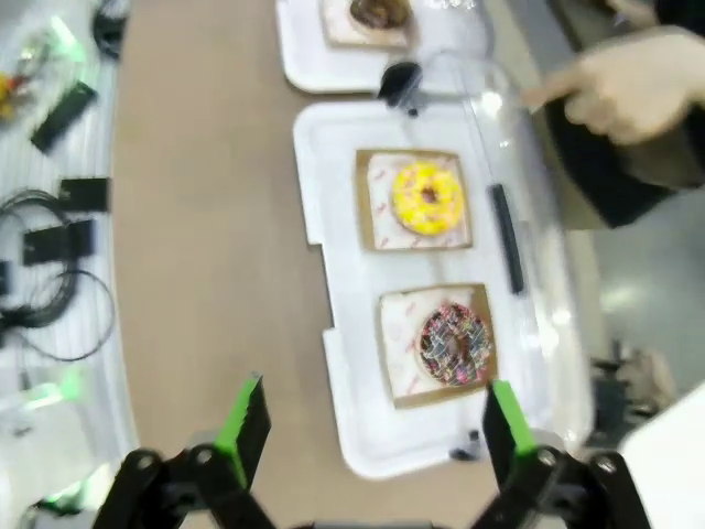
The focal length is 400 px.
direct distance the yellow donut seen at 427,198–the sprinkled donut seen at 456,342 = 7 inches
true distance the spot at 235,245 to the spot at 663,277 = 89 inches
farther of the spot at 134,89 and the spot at 599,258 = the spot at 599,258
estimated depth of the spot at 386,105 = 19 inches
farther from lens, the spot at 663,277 or the spot at 260,364 = the spot at 663,277
distance from camera to the yellow donut seen at 427,198 = 19 inches
the sprinkled donut seen at 456,342 z-depth = 18 inches
